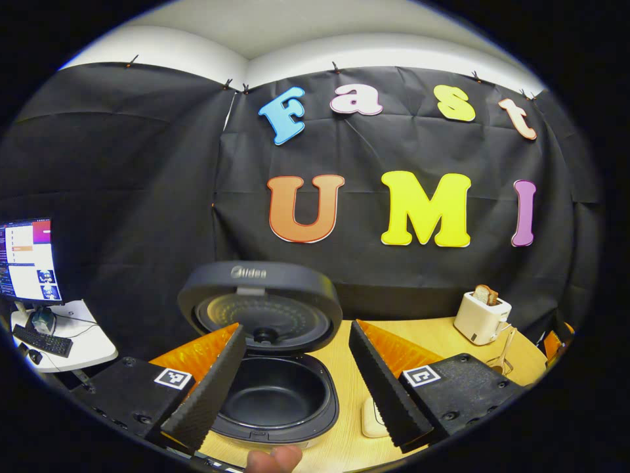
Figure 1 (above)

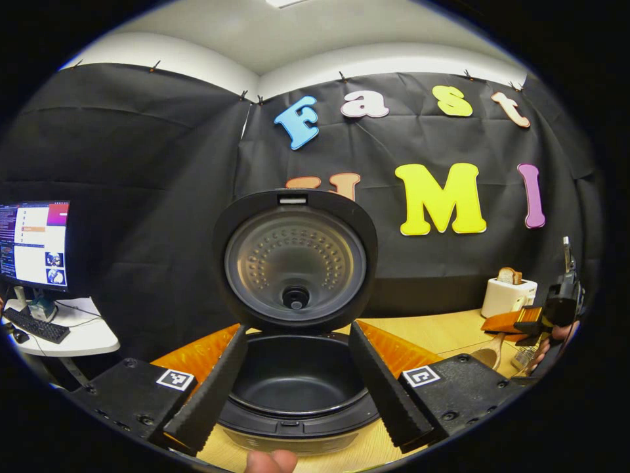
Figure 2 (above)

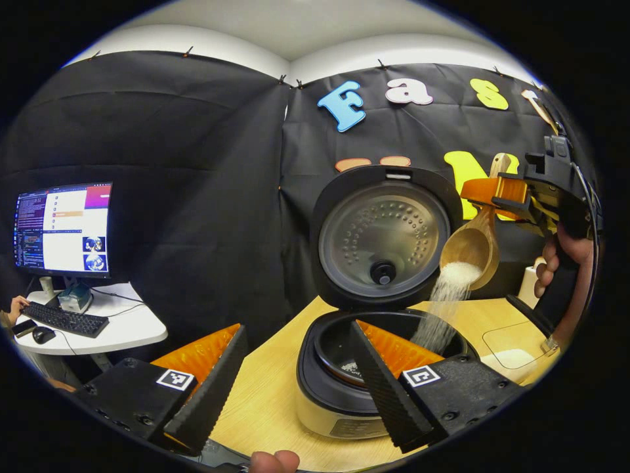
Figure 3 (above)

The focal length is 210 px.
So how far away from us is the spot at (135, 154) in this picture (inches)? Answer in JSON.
{"estimate_in": 18.0}

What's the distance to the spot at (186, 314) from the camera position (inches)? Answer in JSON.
{"estimate_in": 26.4}

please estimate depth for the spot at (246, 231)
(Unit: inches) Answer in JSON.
{"estimate_in": 33.3}

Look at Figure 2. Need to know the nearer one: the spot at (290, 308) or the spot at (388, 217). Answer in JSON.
{"estimate": "spot at (290, 308)"}

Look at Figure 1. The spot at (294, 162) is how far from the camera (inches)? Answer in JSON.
{"estimate_in": 31.4}

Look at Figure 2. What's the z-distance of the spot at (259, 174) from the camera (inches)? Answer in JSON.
{"estimate_in": 35.7}

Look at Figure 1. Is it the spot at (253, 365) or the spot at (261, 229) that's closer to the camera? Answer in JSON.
{"estimate": "spot at (253, 365)"}

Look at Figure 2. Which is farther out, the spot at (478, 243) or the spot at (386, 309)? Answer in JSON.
{"estimate": "spot at (386, 309)"}

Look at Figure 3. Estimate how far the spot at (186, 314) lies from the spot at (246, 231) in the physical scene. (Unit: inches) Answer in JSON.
{"estimate_in": 18.8}

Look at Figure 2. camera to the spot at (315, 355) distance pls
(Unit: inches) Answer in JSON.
{"estimate_in": 10.9}

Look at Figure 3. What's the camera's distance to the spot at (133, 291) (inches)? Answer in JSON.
{"estimate_in": 19.6}

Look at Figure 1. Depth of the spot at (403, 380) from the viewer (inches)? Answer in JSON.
{"estimate_in": 2.5}

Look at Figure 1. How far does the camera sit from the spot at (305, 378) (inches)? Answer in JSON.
{"estimate_in": 11.0}

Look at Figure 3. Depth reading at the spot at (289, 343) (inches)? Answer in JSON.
{"estimate_in": 16.4}

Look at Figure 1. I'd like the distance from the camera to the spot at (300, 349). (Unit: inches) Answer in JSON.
{"estimate_in": 11.3}

